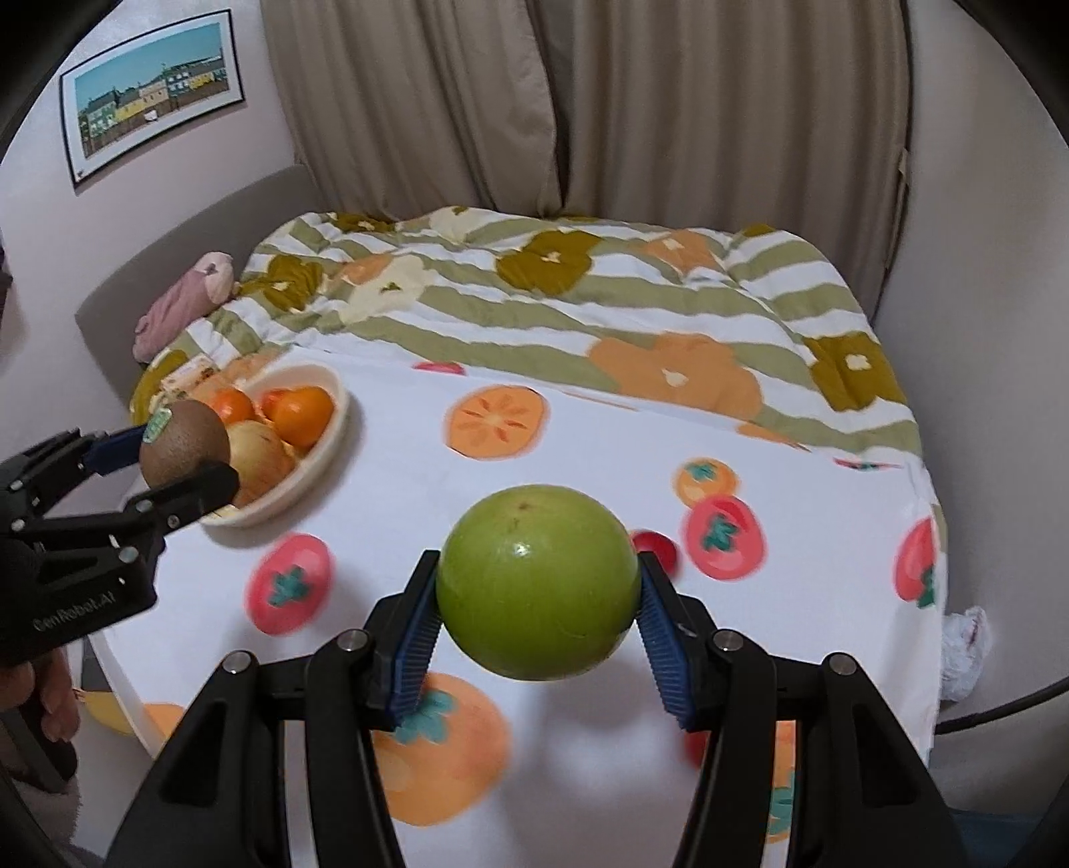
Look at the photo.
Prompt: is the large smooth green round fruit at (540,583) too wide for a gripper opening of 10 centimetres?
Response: No.

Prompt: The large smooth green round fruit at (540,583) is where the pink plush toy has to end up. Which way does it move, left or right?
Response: right

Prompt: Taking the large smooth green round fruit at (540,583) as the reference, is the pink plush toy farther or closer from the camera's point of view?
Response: farther

